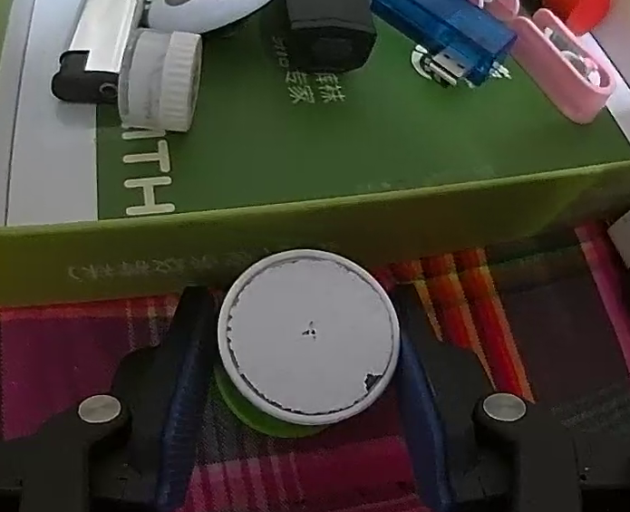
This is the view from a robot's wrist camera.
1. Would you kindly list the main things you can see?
Round white-topped object, green box, blue USB stick, small clear container, pink case, gripper jaws
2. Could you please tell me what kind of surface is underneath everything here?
A colourful plaid cloth
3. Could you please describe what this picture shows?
Two dark gripper jaws are on either side of a round white-topped object, in front of a green box with several small items on it.
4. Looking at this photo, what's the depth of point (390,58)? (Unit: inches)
7.2
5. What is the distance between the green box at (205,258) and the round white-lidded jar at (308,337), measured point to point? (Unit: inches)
1.2
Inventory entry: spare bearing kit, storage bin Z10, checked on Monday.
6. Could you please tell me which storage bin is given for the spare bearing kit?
The spare bearing kit is in storage bin Z10.
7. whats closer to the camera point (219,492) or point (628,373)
point (219,492)
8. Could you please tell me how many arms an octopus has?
Eight arms
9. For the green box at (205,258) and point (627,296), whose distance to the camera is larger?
point (627,296)
